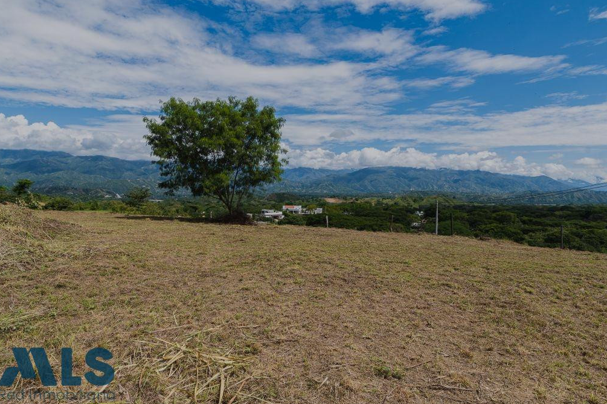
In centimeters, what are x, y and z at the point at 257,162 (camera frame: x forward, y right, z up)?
(2058, -317, 273)

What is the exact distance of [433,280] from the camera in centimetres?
849

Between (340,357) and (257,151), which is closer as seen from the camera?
(340,357)

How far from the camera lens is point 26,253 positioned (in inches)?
315

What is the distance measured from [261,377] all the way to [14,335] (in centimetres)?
395

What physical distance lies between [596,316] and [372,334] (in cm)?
502

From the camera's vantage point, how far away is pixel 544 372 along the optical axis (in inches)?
167

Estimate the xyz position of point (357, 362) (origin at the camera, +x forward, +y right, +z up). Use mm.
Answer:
(4269, 766, -2298)

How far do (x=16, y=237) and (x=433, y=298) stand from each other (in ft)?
38.2

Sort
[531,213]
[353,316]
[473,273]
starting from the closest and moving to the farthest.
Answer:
1. [353,316]
2. [473,273]
3. [531,213]

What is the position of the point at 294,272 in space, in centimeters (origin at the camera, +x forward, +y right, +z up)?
(877, -27, -208)

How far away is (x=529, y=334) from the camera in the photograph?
17.6ft

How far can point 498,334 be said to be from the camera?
17.6 ft

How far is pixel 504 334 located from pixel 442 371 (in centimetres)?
202

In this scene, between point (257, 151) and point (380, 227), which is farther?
point (380, 227)

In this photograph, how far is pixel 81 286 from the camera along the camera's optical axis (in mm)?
6750

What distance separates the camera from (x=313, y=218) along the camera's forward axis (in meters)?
29.7

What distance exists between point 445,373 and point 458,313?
8.12 feet

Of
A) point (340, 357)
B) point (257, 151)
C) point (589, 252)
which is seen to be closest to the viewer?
point (340, 357)

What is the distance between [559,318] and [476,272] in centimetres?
346

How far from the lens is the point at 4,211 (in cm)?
1032

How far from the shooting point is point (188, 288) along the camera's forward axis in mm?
7118

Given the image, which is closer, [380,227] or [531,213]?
[380,227]
